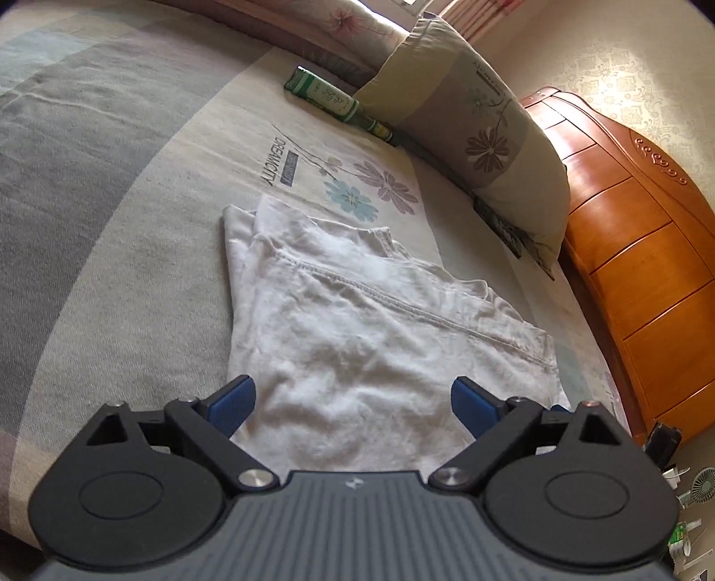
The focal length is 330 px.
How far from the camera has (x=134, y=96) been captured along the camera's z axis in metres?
0.252

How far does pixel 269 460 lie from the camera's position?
162 mm

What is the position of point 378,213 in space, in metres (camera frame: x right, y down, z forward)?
(0.031, -0.109, 0.405)

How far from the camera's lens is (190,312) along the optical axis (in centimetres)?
18.6

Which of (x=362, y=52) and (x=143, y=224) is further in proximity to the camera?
(x=362, y=52)

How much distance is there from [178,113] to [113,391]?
11.62 inches

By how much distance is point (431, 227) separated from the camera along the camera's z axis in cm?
47.3

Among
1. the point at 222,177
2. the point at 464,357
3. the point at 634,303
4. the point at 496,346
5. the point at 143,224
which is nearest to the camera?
the point at 143,224

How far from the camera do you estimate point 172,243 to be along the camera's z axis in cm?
20.1

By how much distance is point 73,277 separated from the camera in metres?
0.144

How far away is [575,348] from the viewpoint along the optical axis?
23.54 inches

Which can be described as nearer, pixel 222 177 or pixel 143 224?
pixel 143 224

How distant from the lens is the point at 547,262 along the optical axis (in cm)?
78.7

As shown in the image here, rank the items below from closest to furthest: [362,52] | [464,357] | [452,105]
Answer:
[464,357] → [452,105] → [362,52]

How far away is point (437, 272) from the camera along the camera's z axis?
0.388 m

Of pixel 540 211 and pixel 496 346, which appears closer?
pixel 496 346

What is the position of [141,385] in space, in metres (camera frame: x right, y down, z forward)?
(-0.111, 0.044, 0.145)

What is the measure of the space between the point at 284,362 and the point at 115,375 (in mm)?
101

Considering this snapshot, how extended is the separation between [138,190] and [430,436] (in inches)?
11.49

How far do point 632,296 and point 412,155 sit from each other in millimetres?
804

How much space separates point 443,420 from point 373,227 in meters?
0.227

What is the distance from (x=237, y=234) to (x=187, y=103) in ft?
0.725

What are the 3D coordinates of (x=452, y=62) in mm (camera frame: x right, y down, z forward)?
(209, -504, 548)
